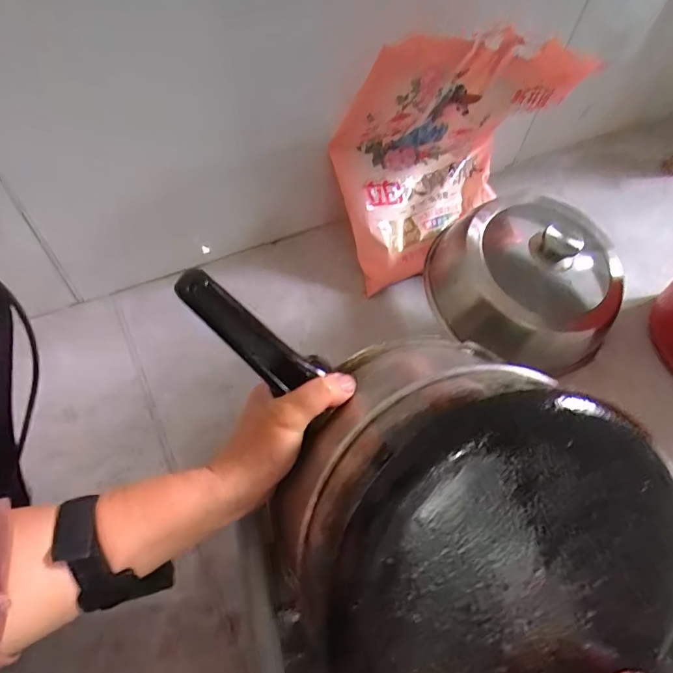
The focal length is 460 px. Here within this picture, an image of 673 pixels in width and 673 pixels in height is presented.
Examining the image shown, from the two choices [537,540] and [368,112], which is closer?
[537,540]

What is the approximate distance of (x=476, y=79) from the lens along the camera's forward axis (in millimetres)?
574

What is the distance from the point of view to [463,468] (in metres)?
0.248

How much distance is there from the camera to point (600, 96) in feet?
2.732

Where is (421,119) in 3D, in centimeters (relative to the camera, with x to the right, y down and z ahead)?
(11.4, -29.0, 62.1)

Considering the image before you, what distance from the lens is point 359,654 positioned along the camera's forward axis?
241 millimetres

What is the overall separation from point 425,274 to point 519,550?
48.6 cm

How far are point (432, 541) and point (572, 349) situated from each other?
1.522 ft

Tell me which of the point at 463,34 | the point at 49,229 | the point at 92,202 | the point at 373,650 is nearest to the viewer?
the point at 373,650

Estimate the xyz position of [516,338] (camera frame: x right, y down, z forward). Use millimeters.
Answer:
(245, 3, 632)

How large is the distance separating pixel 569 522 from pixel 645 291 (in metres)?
0.604

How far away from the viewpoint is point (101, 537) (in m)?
0.295

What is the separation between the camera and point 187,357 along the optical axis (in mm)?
615

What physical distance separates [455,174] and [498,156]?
0.576 feet

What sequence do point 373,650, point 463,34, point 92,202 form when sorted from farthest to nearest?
point 92,202 > point 463,34 > point 373,650

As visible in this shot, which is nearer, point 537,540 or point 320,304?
point 537,540

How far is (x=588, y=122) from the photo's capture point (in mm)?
857

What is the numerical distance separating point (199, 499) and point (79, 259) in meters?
0.529

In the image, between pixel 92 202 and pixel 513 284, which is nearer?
pixel 92 202

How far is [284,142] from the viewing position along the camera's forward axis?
61.5 centimetres

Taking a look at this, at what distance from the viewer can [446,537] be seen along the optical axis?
24.6 centimetres

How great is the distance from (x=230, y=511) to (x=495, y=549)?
0.578 feet

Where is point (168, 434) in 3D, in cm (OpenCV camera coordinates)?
(-21.1, 12.3, 58.2)
